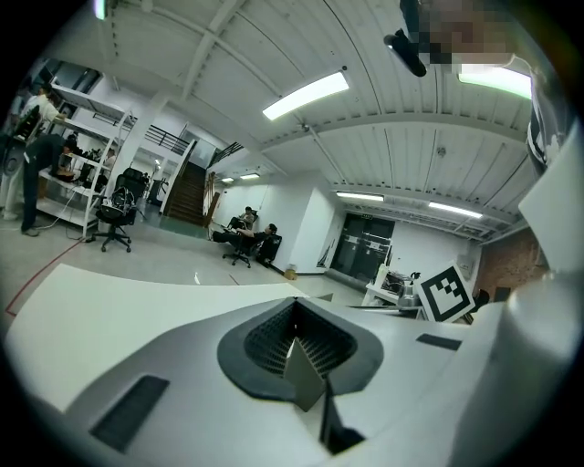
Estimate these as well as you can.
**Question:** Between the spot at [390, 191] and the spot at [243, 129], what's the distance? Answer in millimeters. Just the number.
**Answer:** 3765

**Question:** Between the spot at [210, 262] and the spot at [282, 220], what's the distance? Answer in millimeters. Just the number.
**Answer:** 2128

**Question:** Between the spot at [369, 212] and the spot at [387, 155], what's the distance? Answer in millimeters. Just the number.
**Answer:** 2691

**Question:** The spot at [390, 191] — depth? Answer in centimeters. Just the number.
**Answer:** 287.6

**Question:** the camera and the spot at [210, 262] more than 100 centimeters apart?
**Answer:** yes

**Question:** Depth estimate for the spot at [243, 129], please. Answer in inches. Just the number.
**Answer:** 104.2

